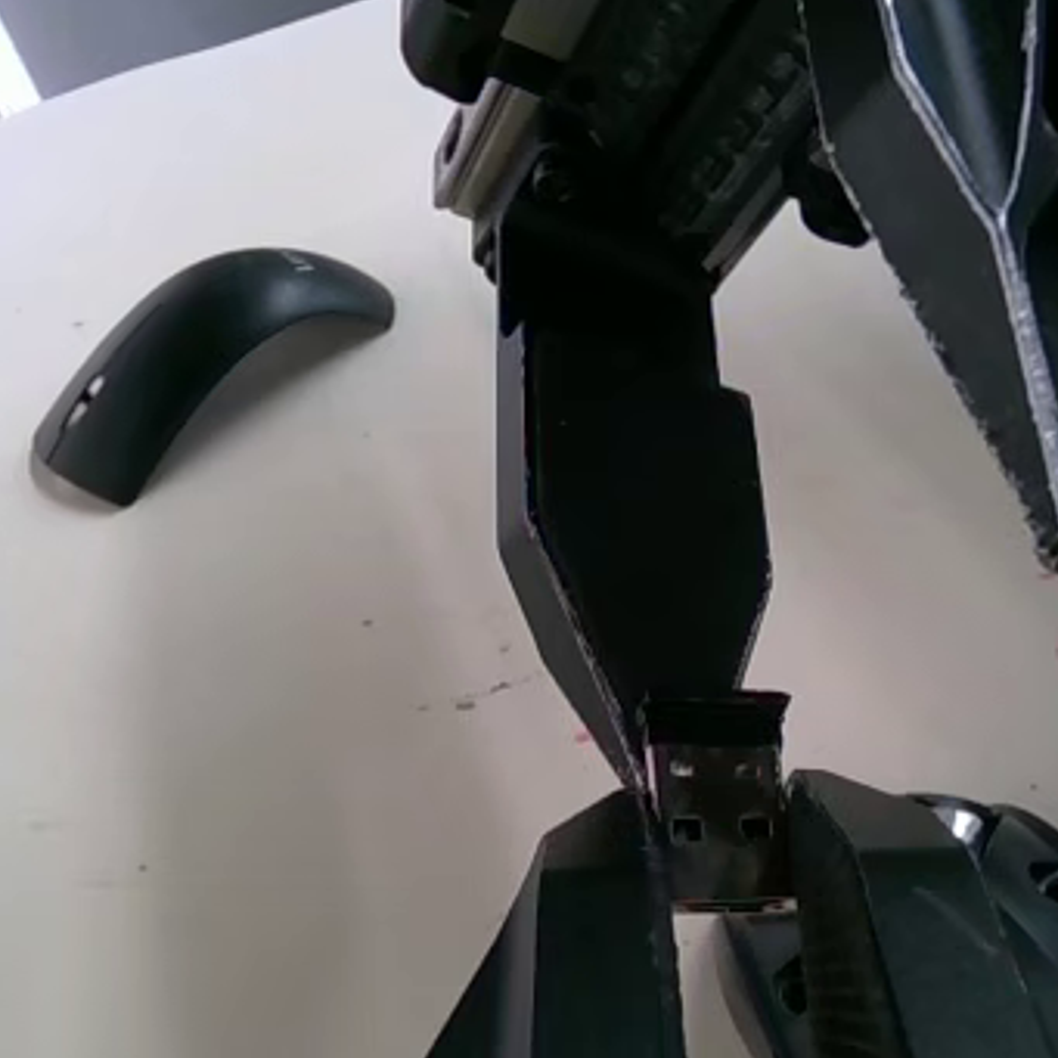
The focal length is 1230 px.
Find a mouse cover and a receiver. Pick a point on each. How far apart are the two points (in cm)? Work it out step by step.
Mouse cover: pixel (209, 367), depth ≈ 35.0 cm
Receiver: pixel (718, 802), depth ≈ 10.3 cm
Gap in the image plane ≈ 16.5 cm
Depth gap = 35.0 - 10.3 = 24.7 cm
Total distance = √(gap in the image plane² + depth gap²) = √(16.5² + 24.7²) = 29.7 cm
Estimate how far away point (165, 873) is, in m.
0.248
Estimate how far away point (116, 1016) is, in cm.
22.9
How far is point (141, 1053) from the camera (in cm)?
22.2
